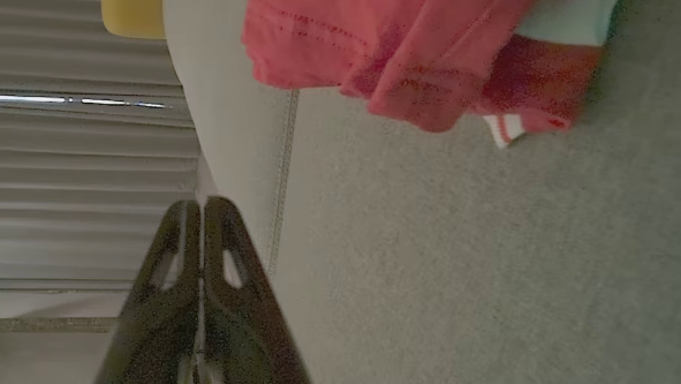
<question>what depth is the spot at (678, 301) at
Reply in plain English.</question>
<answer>The depth is 142 mm.</answer>
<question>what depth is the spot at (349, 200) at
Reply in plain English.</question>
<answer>The depth is 292 mm.</answer>
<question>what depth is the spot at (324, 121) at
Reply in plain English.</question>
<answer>The depth is 338 mm.</answer>
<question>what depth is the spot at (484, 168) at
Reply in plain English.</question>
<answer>The depth is 198 mm.</answer>
